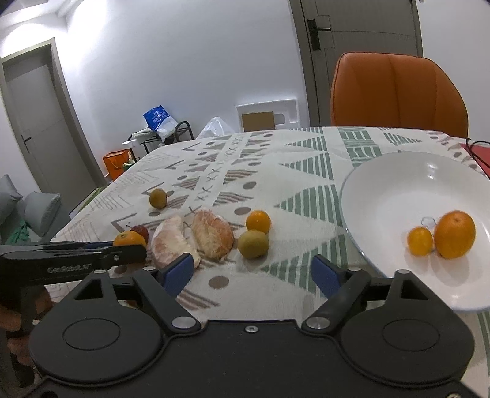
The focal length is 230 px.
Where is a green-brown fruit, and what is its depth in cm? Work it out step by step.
Position in the image: (252, 242)
Edges: (237, 244), (269, 244)
Apparent size = 269 − 237 = 32 px
Real size ≈ 2.8 cm
Depth = focal length × real size ÷ apparent size = 230 × 2.8 ÷ 32 = 20.1 cm
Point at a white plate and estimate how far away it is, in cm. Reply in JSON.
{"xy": [386, 197], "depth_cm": 21.4}
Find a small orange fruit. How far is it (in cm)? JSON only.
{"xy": [419, 239], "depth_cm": 14.9}
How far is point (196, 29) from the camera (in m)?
1.316
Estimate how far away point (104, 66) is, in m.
1.634
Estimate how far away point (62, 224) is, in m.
1.162
